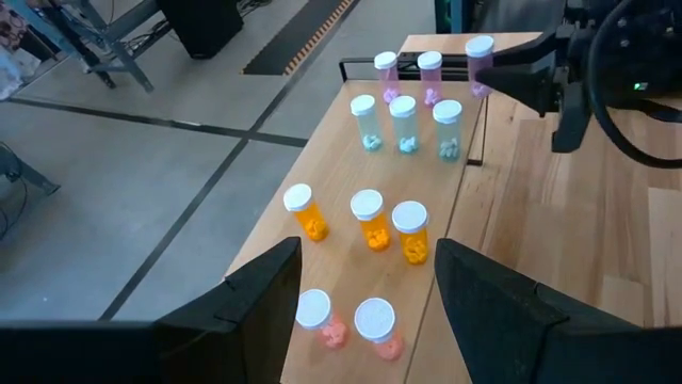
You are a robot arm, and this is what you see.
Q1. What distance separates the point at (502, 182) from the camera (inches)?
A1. 20.1 inches.

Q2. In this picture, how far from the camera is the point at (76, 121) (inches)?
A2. 122.7 inches.

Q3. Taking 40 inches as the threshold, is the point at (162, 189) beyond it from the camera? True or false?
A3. True.

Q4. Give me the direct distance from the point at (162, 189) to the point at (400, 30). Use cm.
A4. 203.4 centimeters.

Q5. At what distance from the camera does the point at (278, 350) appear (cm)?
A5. 8.1 centimeters.

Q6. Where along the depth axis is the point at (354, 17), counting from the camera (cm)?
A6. 294.3 centimeters.

